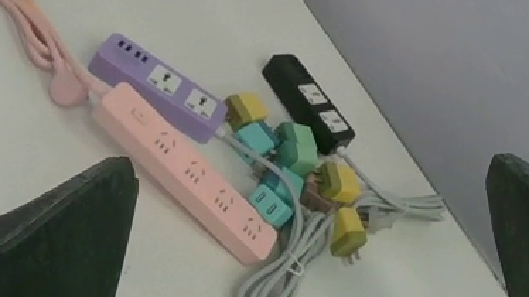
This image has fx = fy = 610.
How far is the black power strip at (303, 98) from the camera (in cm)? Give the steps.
Physical size ≈ 15.7 cm
Opposite edges: (272, 58), (340, 147)
Size in pixels = √((340 − 272)² + (147 − 58)²) = 112 px
Depth = focal length × physical size / size in pixels = 610 × 15.7 / 112 = 85.5 cm
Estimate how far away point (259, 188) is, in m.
0.660
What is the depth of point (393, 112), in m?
1.050
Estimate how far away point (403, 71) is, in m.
1.032
